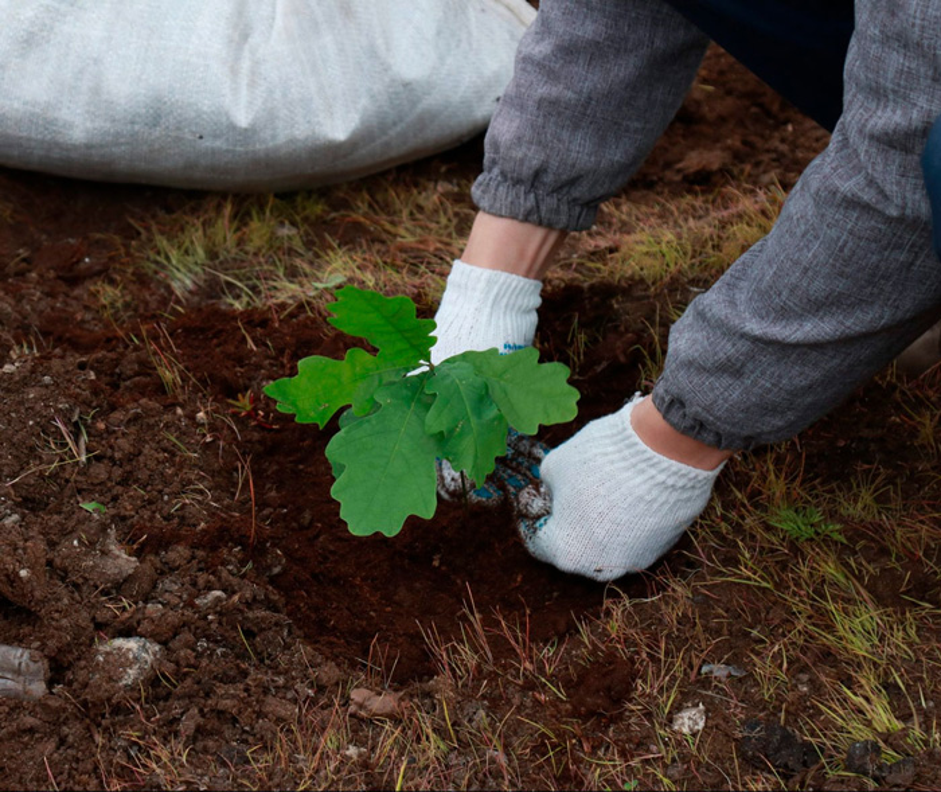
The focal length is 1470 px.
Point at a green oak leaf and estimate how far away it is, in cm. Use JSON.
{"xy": [387, 461], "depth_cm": 91.6}
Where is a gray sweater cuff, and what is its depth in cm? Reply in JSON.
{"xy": [530, 205], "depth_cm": 109.0}
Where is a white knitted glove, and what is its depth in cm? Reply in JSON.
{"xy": [480, 330], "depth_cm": 110.2}
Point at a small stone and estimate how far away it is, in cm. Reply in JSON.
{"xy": [776, 746], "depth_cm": 91.2}
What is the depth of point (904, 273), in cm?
85.7
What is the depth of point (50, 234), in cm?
132.9
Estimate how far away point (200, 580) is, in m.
0.99
